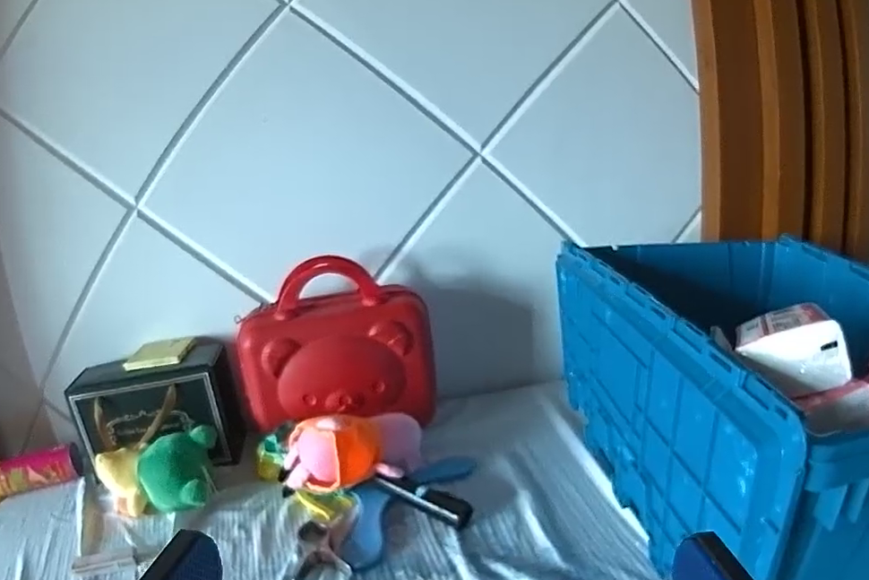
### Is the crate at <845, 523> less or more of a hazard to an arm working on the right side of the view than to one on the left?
more

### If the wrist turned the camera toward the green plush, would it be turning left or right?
left

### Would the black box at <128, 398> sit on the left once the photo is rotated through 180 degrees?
no

